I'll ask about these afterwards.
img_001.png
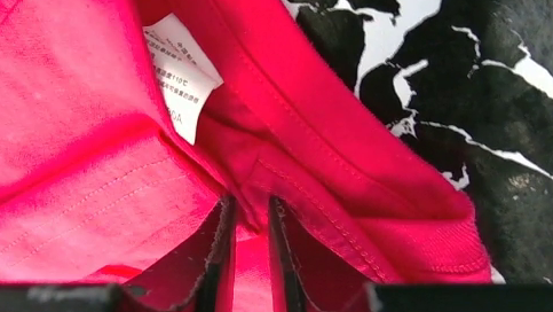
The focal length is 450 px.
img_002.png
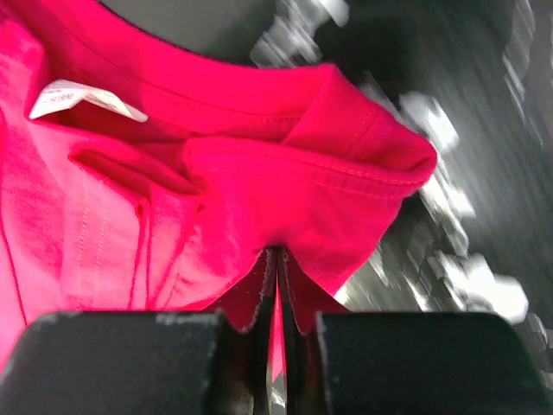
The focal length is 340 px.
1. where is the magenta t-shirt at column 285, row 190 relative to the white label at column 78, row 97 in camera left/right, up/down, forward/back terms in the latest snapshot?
Right by 8.0 cm; down by 3.6 cm; forward by 0.3 cm.
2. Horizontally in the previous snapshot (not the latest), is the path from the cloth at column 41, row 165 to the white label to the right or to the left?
Right.
